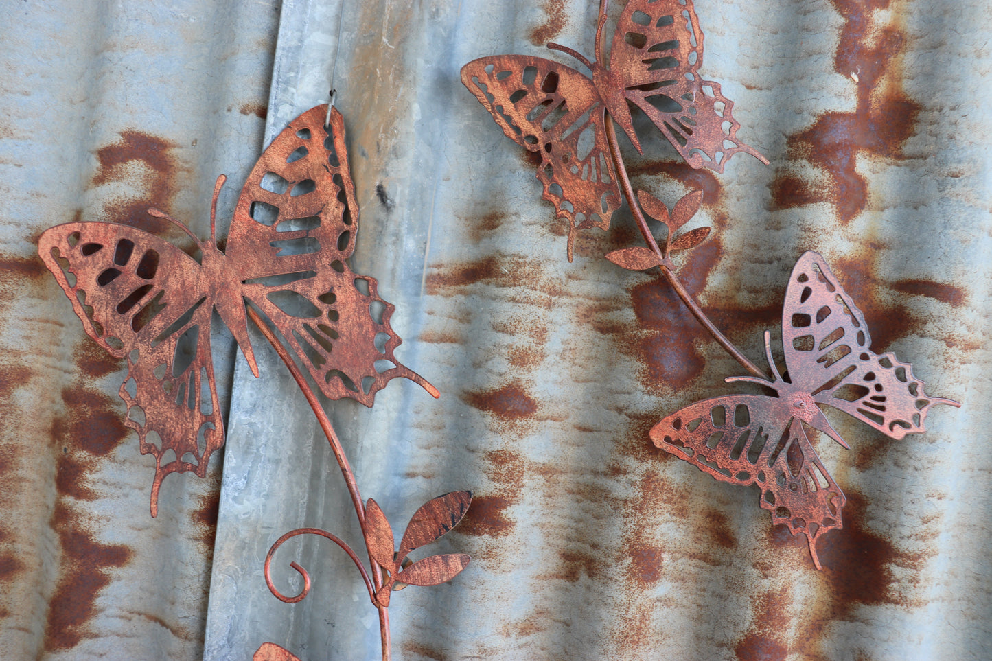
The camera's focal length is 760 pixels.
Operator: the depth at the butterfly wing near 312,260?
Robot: The depth is 37.9cm.
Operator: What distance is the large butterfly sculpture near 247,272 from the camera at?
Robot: Estimated at 37.6cm.
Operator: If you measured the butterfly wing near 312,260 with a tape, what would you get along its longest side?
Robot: Around 14.0cm, longest side.
